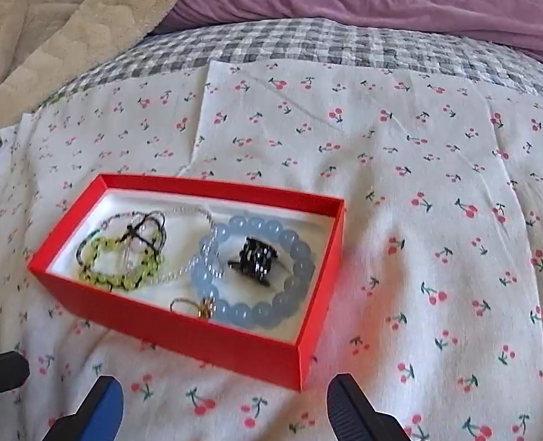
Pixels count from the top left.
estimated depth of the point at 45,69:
498 mm.
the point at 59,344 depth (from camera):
207 mm.
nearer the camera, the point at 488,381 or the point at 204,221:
The point at 488,381.
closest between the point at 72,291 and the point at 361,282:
The point at 72,291.
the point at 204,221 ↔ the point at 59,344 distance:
134 mm.
